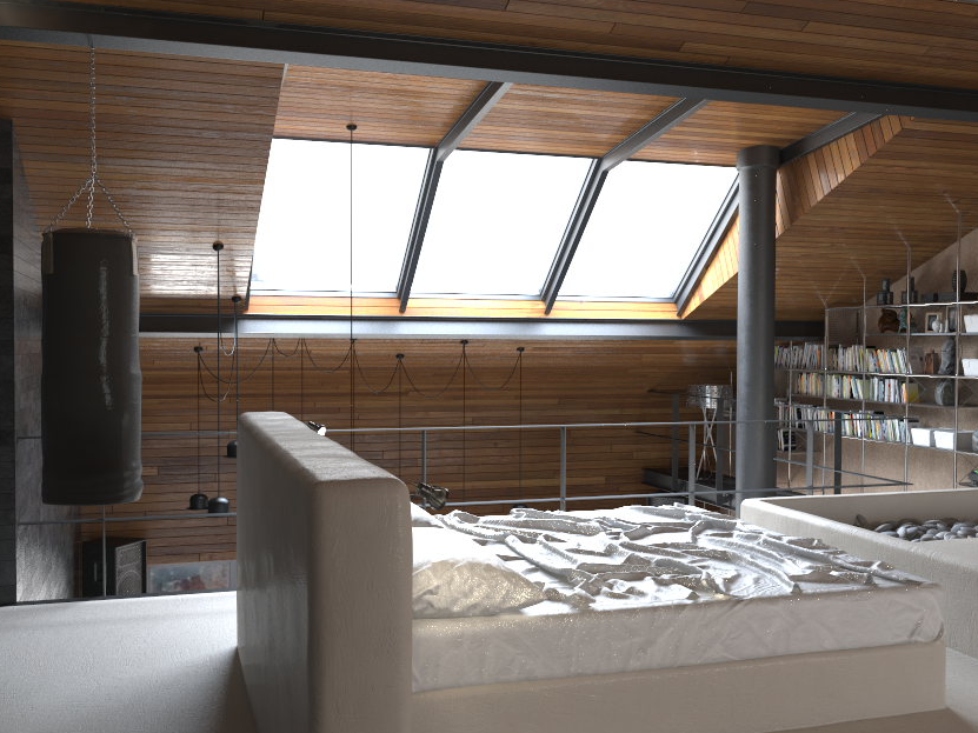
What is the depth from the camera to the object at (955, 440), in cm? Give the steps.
Edge pixels: (934, 437), (971, 441)
Physical span across the view ≈ 30.1 cm
Span in pixels = √((971 - 934)² + (441 - 437)²) = 37 px
Focal length ≈ 1040 px
Depth = focal length × physical span / span in pixels = 1040 × 30.1 / 37 = 846.1 cm
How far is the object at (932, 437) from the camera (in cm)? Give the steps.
Edge pixels: (911, 437), (954, 439)
Physical span across the view ≈ 34.8 cm
Span in pixels = √((954 - 911)² + (439 - 437)²) = 43 px
Depth = focal length × physical span / span in pixels = 1040 × 34.8 / 43 = 841.7 cm
